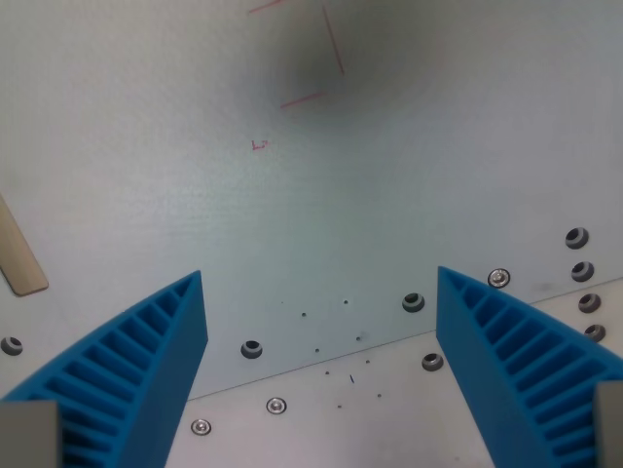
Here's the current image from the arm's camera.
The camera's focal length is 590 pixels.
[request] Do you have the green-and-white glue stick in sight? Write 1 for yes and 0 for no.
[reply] 0
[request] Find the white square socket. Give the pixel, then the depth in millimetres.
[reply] White square socket not visible
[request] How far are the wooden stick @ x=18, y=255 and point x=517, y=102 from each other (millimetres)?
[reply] 383
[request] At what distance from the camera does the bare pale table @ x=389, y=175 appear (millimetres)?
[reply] 433
